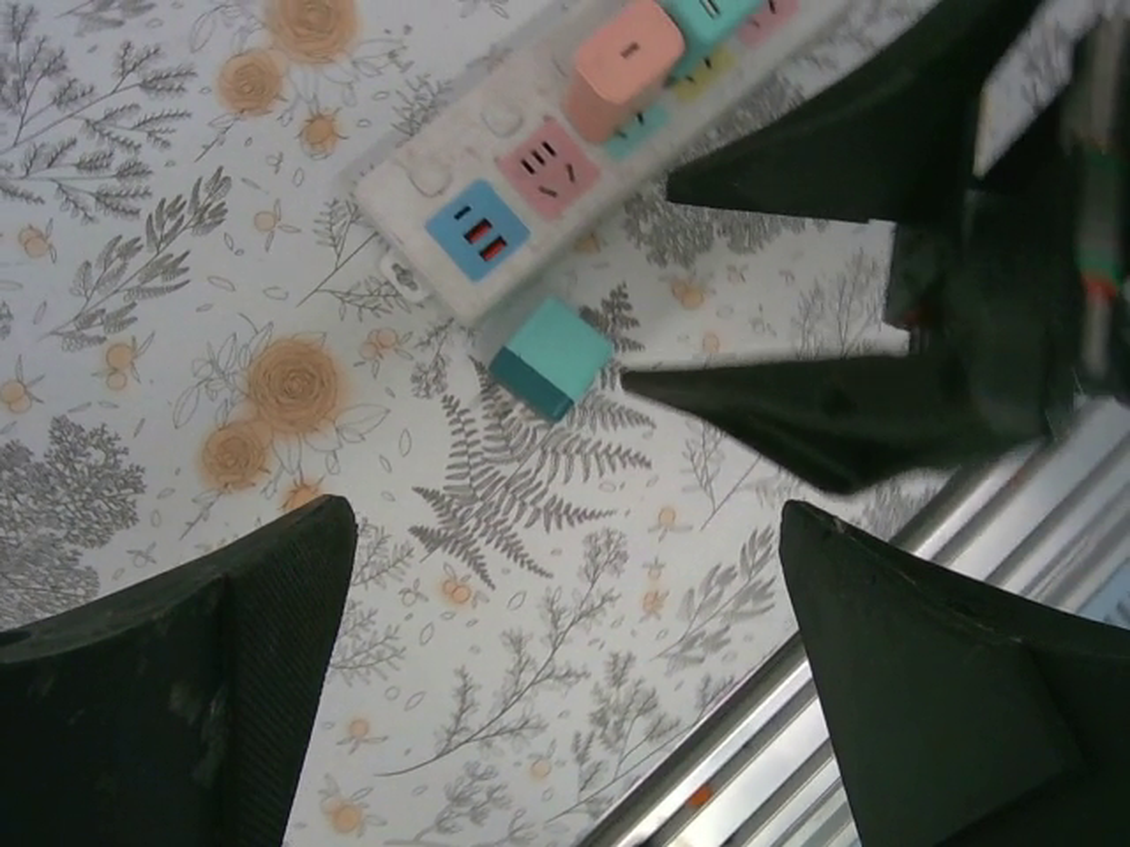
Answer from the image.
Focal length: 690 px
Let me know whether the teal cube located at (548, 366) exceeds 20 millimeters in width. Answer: yes
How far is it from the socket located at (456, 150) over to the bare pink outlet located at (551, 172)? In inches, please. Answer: about 1.7 inches
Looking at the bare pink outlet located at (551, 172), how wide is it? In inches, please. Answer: about 1.3 inches
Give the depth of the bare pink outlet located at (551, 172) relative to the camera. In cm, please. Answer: about 30.6 centimeters
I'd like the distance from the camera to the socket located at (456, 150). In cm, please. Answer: about 30.1 centimeters
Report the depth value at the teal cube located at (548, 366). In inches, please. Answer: about 12.2 inches
